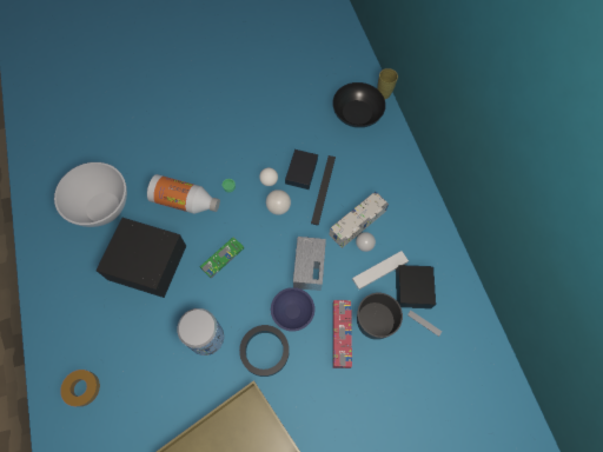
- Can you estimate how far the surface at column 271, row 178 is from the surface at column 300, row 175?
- 2.8 inches.
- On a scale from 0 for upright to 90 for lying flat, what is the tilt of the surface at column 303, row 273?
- 90 degrees.
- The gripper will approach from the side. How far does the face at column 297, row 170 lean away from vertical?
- 90 degrees.
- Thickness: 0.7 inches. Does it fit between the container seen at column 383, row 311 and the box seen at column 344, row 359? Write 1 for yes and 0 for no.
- 0
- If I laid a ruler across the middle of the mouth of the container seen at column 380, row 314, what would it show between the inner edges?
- 3.4 inches.
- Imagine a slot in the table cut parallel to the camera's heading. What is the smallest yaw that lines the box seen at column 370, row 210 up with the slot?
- 47 degrees.
